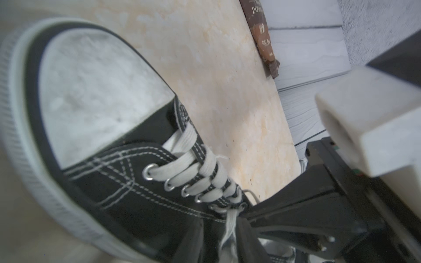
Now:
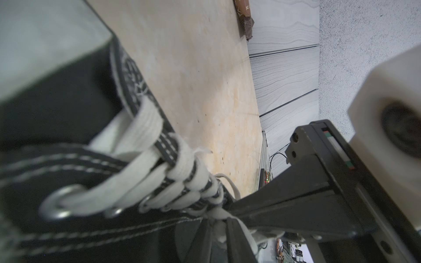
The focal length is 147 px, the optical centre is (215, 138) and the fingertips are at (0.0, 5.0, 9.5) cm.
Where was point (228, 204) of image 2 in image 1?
[248, 208]
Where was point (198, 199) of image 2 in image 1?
[221, 196]
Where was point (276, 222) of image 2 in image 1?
[287, 221]
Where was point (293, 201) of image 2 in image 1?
[302, 203]
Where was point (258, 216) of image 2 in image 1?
[272, 216]
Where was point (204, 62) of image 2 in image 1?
[231, 101]
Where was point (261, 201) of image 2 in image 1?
[275, 204]
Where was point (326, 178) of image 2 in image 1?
[332, 182]
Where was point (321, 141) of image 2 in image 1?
[329, 153]
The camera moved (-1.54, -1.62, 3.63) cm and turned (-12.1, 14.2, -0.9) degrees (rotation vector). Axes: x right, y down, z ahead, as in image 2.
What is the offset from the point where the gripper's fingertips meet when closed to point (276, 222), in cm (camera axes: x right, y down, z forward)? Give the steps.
Match in image 1: (287, 221)
Lens distortion: small
Corrected for the turn = (287, 221) rotated by (12.1, -14.2, 0.9) degrees = (241, 180)
Shift in y = 180 - 222 = -42 px
Pixels from centre = 180 - 138 = 42 px
Depth = (focal length * move down - pixels from centre * move ahead) / shift = (147 * (-1.62) - 42 * 3.63) / (-42) = (-238.14 - 152.46) / (-42) = -390.6 / (-42) = 9.3 cm
Right of the camera ~ 3.8 cm
Down from the camera ~ 4.9 cm
Offset = (right, down, depth) - fingertips = (3.8, 4.9, 9.3) - (0.0, 5.0, 9.5) = (3.8, -0.1, -0.2) cm
Between the fingers? maybe
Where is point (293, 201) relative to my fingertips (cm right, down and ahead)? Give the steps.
Match in image 1: (302, 203)
Lens distortion: small
Corrected for the turn = (302, 203) rotated by (12.1, -14.2, 0.9) degrees = (254, 165)
Shift in x = 254 - 293 = -39 px
Pixels from centre = 254 - 215 = 39 px
Depth = (focal length * move right - pixels from centre * move ahead) / shift = (147 * (-1.54) - 39 * 3.63) / (-39) = (-226.38 - 141.57) / (-39) = -367.95 / (-39) = 9.4 cm
Right of the camera ~ 5.0 cm
Down from the camera ~ 3.8 cm
Offset = (right, down, depth) - fingertips = (5.0, 3.8, 9.4) - (0.0, 5.0, 9.5) = (5.0, -1.2, -0.1) cm
Between the fingers? maybe
